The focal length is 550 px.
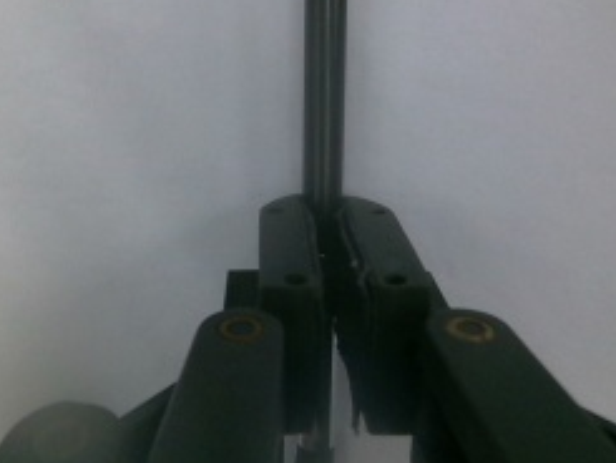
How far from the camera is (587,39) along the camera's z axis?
106mm

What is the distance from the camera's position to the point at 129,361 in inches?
4.62

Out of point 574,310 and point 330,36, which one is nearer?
point 330,36

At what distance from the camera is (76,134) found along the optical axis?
0.108m

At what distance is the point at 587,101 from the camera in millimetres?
108

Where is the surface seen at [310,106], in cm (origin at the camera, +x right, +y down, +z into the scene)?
(0.0, -2.3, 9.8)

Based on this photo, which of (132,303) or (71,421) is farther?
(132,303)

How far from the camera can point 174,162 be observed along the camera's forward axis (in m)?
0.109

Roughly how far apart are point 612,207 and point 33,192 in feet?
0.386

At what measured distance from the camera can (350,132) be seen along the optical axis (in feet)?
0.354

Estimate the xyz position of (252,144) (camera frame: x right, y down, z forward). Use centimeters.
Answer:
(-1.1, -1.7, 10.9)

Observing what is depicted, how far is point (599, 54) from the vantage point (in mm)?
106

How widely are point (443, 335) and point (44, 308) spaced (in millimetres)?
86

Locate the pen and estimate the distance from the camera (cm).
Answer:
(325, 59), 8.6 cm

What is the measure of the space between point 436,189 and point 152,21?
65 millimetres

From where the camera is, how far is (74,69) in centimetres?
10.5

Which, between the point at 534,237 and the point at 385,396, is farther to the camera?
the point at 534,237
